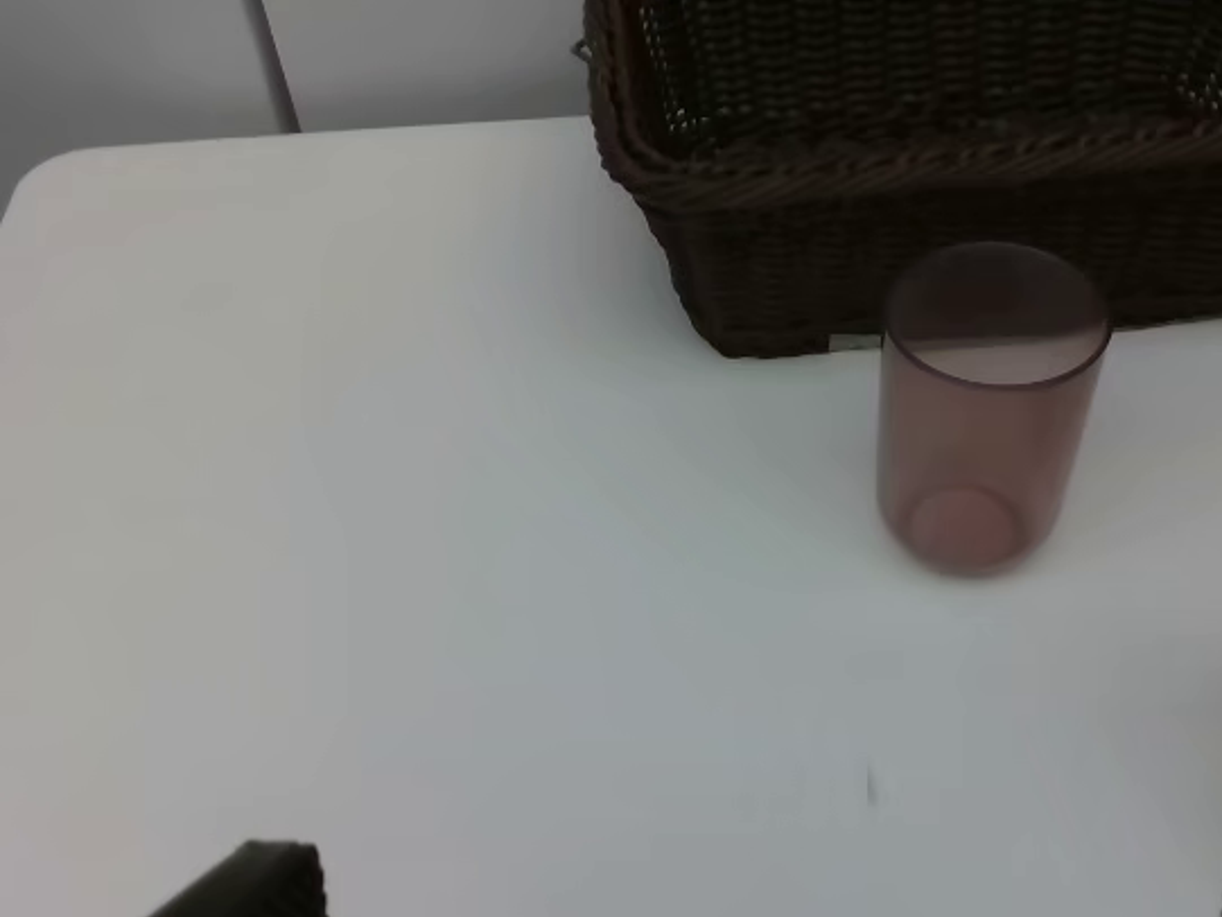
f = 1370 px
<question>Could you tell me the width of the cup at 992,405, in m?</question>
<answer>0.064 meters</answer>
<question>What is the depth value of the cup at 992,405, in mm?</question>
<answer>406 millimeters</answer>
